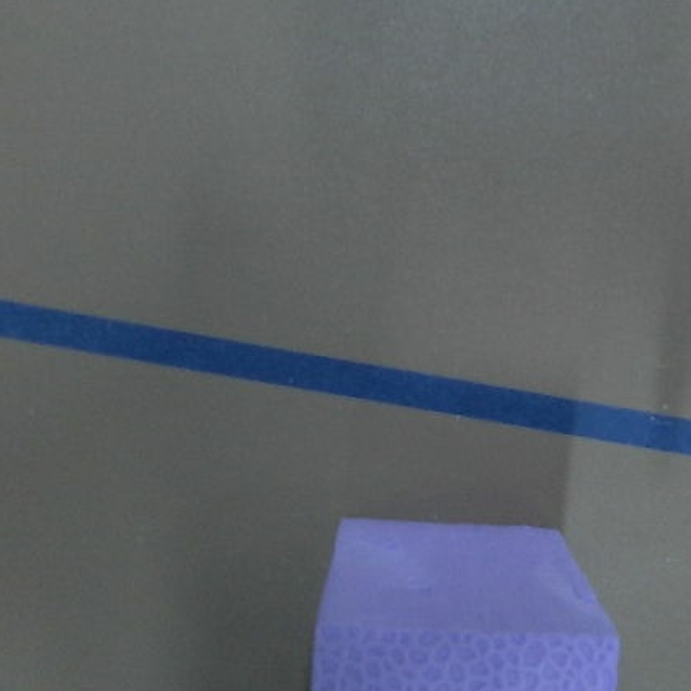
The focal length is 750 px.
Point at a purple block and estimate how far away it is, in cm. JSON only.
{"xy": [441, 615], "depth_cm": 15.6}
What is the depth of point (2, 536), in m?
0.203
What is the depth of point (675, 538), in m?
0.211
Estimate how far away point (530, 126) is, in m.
0.197
